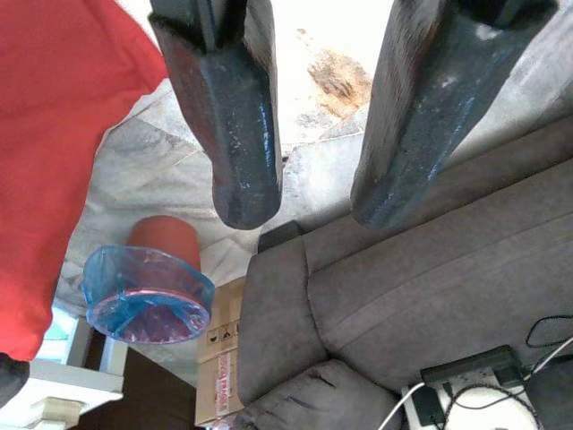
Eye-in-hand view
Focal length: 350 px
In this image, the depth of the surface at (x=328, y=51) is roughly 69 cm.
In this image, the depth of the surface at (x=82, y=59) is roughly 51 cm.
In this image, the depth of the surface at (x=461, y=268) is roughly 66 cm.
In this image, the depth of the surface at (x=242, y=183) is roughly 7 cm.
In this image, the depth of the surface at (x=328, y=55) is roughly 69 cm.
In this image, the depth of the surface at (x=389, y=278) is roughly 72 cm.
